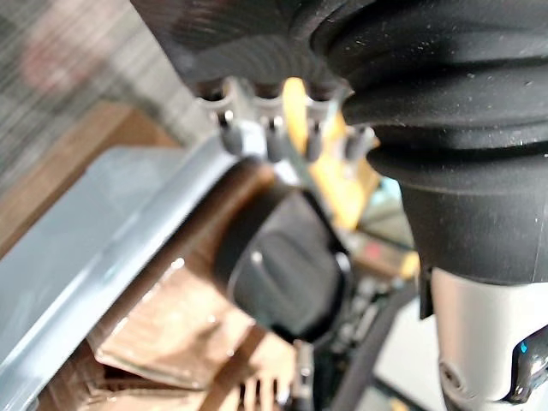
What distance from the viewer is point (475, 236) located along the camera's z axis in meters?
0.07

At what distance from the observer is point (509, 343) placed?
78mm

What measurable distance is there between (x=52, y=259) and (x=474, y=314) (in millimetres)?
308

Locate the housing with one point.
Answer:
(282, 265)

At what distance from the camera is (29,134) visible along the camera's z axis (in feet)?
1.56

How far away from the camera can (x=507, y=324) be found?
0.240 feet

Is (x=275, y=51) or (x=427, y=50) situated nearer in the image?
(x=427, y=50)

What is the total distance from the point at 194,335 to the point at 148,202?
12.8 centimetres

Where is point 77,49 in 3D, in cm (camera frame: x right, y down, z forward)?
(-38.7, -31.2, 49.0)

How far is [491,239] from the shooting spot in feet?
0.21

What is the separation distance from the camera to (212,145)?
22.1cm

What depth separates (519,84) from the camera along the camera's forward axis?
0.04 meters

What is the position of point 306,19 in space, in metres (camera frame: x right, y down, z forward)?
(0.006, -0.043, 0.057)

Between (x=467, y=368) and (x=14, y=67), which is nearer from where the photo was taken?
(x=467, y=368)

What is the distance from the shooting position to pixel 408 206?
2.99 inches

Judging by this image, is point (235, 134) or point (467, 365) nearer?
point (467, 365)

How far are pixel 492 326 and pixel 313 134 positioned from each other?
111 millimetres

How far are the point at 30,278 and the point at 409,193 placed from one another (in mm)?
310
